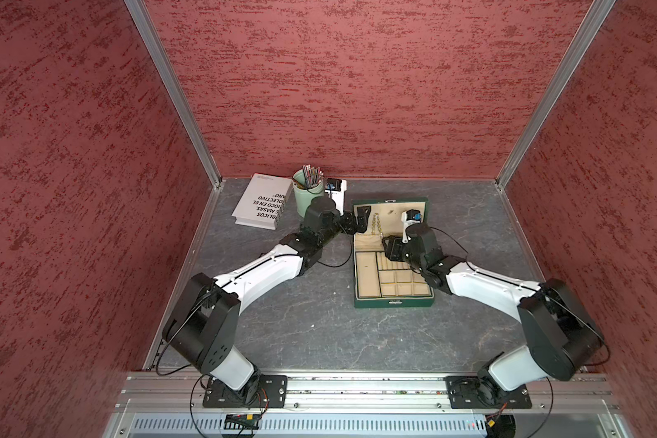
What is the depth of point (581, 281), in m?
0.857
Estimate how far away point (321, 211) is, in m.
0.639
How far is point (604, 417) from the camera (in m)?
0.737
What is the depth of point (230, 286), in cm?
48.1
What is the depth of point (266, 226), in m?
1.064
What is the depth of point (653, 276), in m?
0.659
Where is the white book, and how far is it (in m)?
(261, 204), 1.093 m
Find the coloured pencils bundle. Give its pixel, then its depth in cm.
(312, 176), 104.2 cm
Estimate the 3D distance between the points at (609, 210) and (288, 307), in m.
0.906
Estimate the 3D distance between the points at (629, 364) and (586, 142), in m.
0.571
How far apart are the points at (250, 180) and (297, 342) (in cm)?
63.4
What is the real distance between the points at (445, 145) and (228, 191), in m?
0.873
